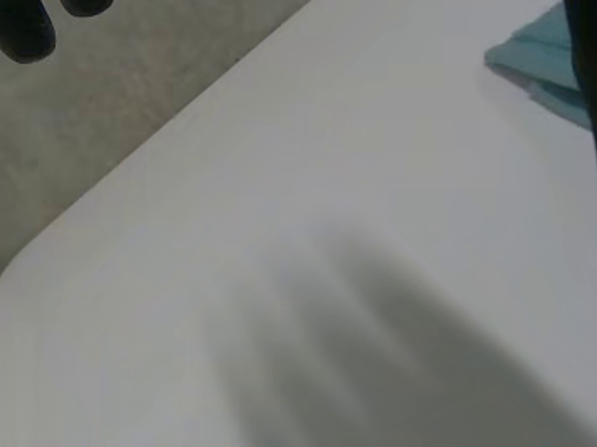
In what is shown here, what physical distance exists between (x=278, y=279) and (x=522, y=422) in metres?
0.16

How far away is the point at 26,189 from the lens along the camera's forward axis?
2.116ft

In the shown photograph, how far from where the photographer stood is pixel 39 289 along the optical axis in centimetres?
55.1

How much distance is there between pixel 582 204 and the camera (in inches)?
9.86

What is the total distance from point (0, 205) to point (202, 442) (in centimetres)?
44.9

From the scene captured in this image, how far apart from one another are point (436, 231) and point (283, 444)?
0.364 ft

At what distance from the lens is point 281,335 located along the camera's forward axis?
30.7cm

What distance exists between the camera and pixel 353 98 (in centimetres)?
43.7

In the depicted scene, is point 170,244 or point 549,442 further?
point 170,244

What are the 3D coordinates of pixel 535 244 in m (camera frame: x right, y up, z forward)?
(0.089, -0.008, 0.251)

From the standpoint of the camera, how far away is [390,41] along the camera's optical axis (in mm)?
466

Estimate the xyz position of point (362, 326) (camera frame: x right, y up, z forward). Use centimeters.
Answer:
(2.6, -4.3, 27.7)

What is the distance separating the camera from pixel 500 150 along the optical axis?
303mm

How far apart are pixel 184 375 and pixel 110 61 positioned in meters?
0.40

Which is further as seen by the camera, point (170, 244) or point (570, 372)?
point (170, 244)

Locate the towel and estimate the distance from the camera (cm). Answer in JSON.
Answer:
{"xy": [542, 66], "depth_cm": 32.1}

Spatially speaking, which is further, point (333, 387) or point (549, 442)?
point (333, 387)

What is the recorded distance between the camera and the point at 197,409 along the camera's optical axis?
30.8 cm
